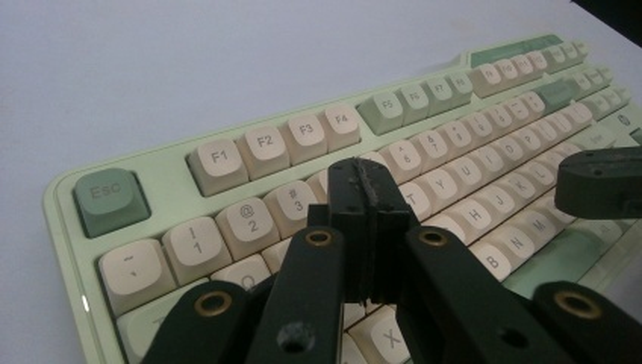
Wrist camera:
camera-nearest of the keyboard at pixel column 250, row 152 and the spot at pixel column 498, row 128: the keyboard at pixel column 250, row 152
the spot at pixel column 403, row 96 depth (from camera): 16.6 cm
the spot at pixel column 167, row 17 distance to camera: 21.9 cm
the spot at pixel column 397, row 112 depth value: 16.0 cm
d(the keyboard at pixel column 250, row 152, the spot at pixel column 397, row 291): 7.6 cm
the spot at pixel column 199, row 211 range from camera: 11.8 cm
